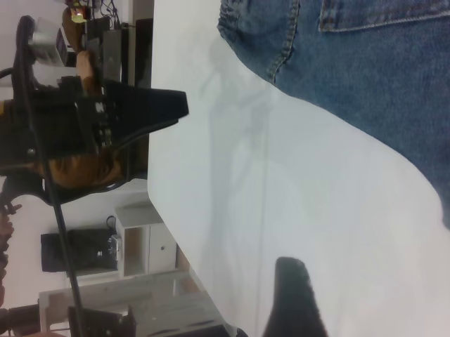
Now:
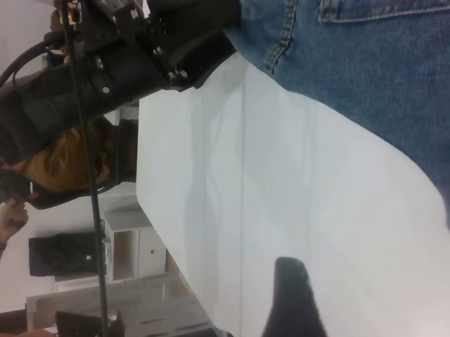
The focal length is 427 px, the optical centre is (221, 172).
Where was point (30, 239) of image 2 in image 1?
[42, 235]
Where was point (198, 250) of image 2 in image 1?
[210, 248]
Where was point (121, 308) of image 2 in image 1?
[132, 304]
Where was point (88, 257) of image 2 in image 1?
[100, 253]
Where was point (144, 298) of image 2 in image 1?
[155, 293]
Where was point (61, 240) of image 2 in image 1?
[73, 236]
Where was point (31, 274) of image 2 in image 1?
[43, 269]
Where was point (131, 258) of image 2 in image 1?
[142, 254]
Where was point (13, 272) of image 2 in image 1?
[25, 267]
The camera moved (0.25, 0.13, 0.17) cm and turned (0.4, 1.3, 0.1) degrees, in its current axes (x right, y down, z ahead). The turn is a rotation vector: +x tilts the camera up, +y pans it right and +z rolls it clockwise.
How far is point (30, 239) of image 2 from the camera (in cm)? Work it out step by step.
In image 1: (42, 235)
Lens distortion: small
Without the rotation = (42, 235) rotated by (-0.4, -1.3, -0.1) degrees = (30, 239)
Shift in x = 30 - 30 = 0 px, too small to triangulate
Depth ≈ 270.3 cm
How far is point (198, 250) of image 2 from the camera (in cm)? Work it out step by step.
In image 1: (210, 248)
Lens distortion: small
Without the rotation = (210, 248) rotated by (-0.4, -1.3, -0.1) degrees = (200, 251)
Shift in x = 200 - 198 = 2 px, too small to triangulate
Depth ≈ 54.1 cm
